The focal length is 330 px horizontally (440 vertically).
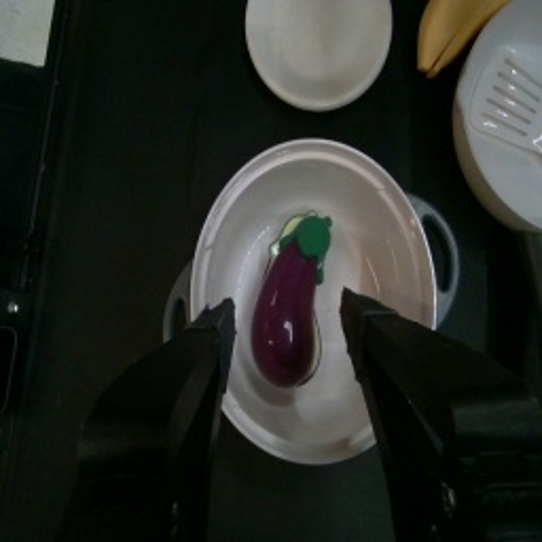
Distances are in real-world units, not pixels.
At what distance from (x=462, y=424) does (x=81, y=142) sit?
269mm

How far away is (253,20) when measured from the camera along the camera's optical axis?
24.7cm

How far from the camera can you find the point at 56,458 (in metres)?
0.209

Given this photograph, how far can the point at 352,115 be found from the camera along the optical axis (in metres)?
0.239

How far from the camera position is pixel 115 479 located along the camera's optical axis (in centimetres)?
6.9

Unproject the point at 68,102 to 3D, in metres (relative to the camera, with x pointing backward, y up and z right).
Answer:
(-0.249, 0.095, -0.154)

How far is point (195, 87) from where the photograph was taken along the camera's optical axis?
0.248 meters

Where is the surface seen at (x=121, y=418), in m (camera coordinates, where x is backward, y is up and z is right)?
(-0.071, -0.024, -0.033)

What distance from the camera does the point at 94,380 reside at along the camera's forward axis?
0.709 ft

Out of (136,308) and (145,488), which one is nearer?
(145,488)

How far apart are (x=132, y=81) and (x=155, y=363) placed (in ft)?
0.711

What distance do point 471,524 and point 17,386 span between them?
256mm

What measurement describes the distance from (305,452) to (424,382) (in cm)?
8.8

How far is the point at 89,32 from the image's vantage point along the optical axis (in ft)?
0.850

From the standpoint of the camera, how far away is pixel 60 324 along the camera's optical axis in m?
0.223

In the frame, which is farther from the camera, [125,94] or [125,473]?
[125,94]

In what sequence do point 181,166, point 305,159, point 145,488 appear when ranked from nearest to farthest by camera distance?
point 145,488 < point 305,159 < point 181,166

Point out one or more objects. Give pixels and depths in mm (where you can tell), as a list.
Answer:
- white pot (403, 223)
- banana (447, 32): 215 mm
- purple eggplant (288, 310)
- white plate (320, 43): 244 mm
